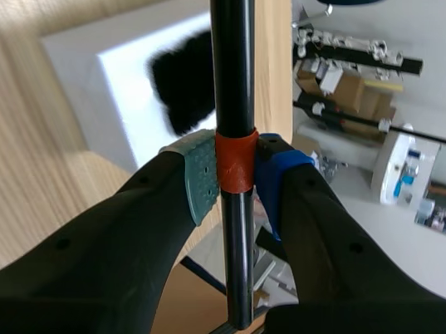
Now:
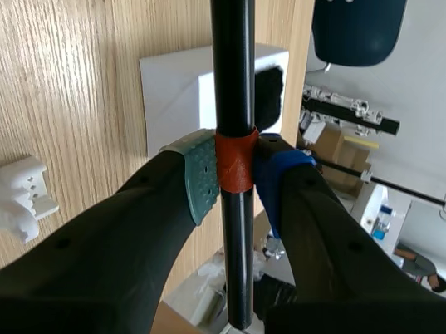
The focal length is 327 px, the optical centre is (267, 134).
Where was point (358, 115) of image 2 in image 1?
[376, 57]
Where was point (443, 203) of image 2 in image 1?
out of view
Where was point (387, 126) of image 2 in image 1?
[409, 67]
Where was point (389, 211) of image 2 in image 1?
[417, 155]
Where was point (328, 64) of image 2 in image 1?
[329, 6]
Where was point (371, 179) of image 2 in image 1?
[391, 128]
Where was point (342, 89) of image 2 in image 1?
[357, 30]
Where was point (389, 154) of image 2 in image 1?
[415, 96]
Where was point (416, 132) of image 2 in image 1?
[443, 69]
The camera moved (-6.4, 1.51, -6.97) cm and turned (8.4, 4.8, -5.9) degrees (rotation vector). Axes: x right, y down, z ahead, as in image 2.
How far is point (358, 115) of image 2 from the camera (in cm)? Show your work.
Same point in image 1: (376, 57)
Lens distortion: small
Corrected for the turn = (376, 57) rotated by (-8.4, -4.8, 5.9) degrees = (349, 117)
Disparity in x = 349 − 358 = -9 px, too small to triangulate
Depth by eye ≈ 180.3 cm
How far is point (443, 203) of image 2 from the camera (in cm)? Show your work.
Same point in image 1: out of view, so can't triangulate
Depth by eye ≈ 106.8 cm
